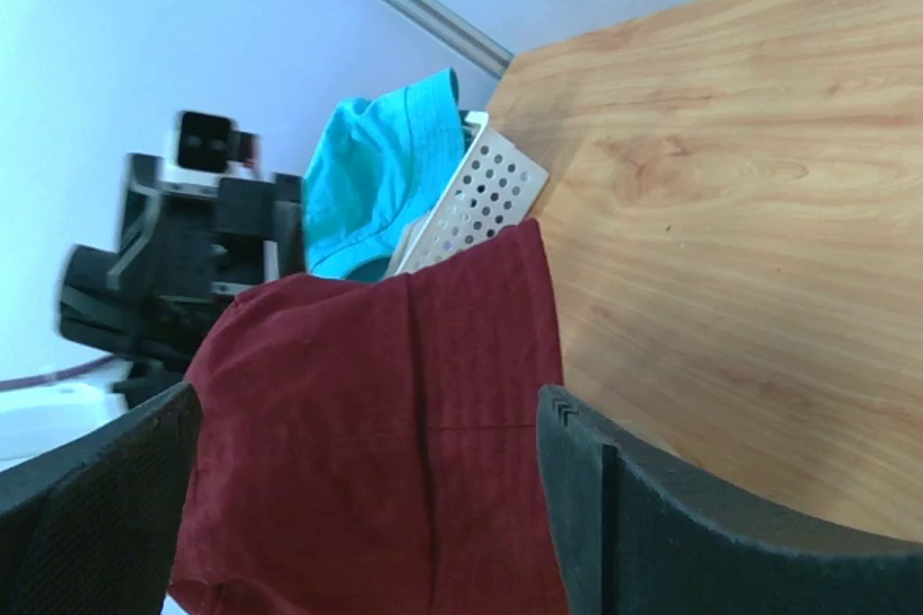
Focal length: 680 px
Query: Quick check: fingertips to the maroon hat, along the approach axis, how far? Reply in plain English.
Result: Approximately 11 mm.
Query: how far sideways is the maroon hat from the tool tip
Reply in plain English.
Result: 5 mm left.
